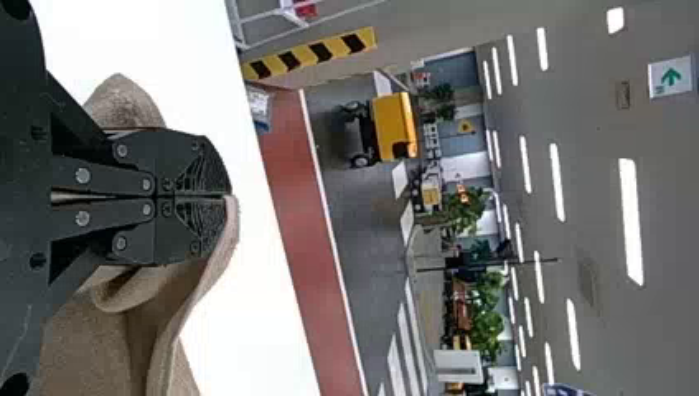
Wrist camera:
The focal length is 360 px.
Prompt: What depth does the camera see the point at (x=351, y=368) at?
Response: About 316 centimeters from the camera.

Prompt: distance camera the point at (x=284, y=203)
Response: The point at (x=284, y=203) sits about 241 centimeters away.

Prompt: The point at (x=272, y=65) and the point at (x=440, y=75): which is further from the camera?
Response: The point at (x=440, y=75) sits farther back.

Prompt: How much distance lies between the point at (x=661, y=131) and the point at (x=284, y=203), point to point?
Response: 297 centimeters or so.

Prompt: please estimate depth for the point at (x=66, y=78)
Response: Roughly 31 centimeters.

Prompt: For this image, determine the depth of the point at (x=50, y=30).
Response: That's 30 centimeters.

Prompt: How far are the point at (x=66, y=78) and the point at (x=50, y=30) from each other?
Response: The distance is about 4 centimeters.

